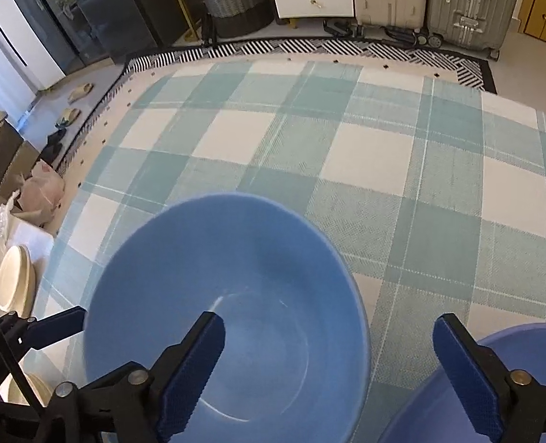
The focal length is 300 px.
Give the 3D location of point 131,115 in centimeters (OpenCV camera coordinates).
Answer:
(-24.7, -18.0, 43.7)

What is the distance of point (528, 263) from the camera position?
0.626 ft

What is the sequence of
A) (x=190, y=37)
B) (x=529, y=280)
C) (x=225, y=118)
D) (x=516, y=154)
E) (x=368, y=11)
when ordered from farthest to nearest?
(x=190, y=37) > (x=368, y=11) > (x=225, y=118) > (x=516, y=154) > (x=529, y=280)

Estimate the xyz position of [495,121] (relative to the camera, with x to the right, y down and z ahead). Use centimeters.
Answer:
(25.7, -12.8, 26.3)

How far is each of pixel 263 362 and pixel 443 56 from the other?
1399 mm

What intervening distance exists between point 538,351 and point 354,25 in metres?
1.50

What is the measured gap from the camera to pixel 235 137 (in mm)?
338

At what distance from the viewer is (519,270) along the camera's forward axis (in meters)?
0.19

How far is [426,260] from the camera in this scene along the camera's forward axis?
22.2cm

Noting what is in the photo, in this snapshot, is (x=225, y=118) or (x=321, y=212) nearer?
(x=321, y=212)

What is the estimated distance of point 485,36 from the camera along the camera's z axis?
866 mm

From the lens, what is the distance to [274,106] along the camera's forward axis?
0.35m

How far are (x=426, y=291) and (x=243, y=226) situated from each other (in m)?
0.15

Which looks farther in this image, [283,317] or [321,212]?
[321,212]

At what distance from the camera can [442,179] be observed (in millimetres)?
249

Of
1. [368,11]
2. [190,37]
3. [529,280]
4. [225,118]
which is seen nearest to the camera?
[529,280]

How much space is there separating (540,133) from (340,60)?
3.495 ft

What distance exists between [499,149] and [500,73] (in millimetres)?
1170

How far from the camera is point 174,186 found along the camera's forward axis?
0.33m

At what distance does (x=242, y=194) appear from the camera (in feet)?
0.60

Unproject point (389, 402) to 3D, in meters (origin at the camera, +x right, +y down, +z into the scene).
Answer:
(0.084, 0.139, 0.182)

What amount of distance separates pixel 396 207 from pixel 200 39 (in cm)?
183.9

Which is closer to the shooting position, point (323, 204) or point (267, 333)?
point (267, 333)
